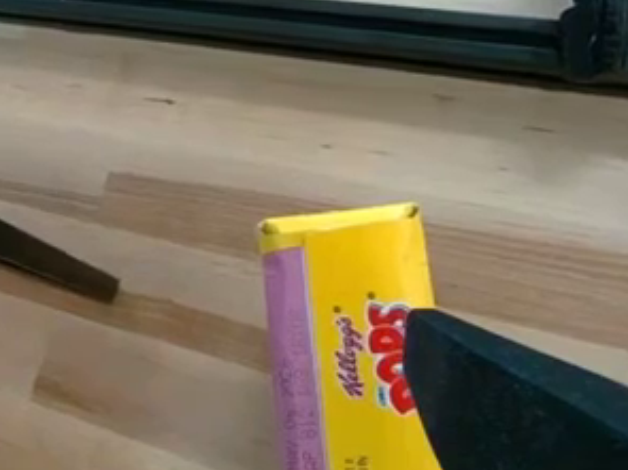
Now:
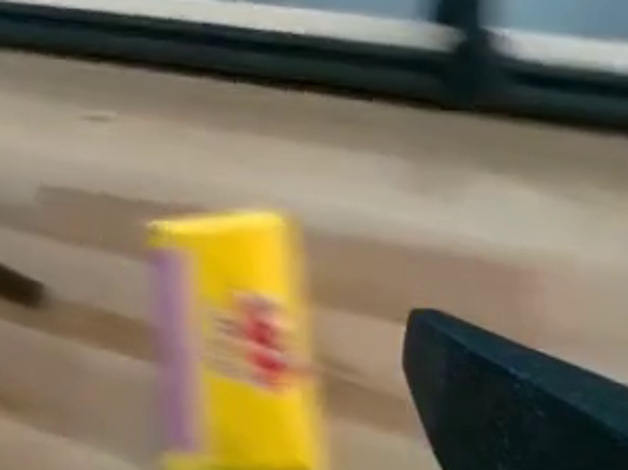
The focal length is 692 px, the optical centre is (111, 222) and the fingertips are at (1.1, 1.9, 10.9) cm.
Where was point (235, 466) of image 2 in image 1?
out of view
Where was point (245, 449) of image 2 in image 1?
out of view
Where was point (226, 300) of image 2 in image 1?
[348, 303]
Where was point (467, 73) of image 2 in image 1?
[589, 46]
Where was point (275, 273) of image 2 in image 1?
[402, 273]
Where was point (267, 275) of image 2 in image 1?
[393, 275]
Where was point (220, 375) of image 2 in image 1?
[341, 387]
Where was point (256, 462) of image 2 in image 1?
out of view
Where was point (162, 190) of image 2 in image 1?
[245, 177]
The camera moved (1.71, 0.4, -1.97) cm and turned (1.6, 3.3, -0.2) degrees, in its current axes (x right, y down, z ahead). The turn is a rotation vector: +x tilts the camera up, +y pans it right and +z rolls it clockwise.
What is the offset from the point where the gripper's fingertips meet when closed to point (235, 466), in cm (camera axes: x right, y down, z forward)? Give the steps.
In image 1: out of view, so can't triangulate
Depth ≈ 17.6 cm
Right of the camera = (x − centre x) × depth / focal length = (235 − 111) × 17.6 / 692 = 3.2 cm
Down from the camera = (y − centre y) × depth / focal length = (466 − 222) × 17.6 / 692 = 6.2 cm
From the fingertips = (right, down, depth) − fingertips = (3.2, 6.2, 17.6) − (1.1, 1.9, 10.9) = (2.1, 4.3, 6.7) cm
Between the fingers? no
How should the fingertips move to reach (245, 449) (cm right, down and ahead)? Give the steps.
In image 1: out of view, so can't triangulate
Depth ≈ 17.6 cm
Right of the camera = (x − centre x) × depth / focal length = (245 − 111) × 17.6 / 692 = 3.4 cm
Down from the camera = (y − centre y) × depth / focal length = (449 − 222) × 17.6 / 692 = 5.8 cm
From the fingertips = (right, down, depth) − fingertips = (3.4, 5.8, 17.6) − (1.1, 1.9, 10.9) = (2.3, 3.9, 6.7) cm
Between the fingers? no
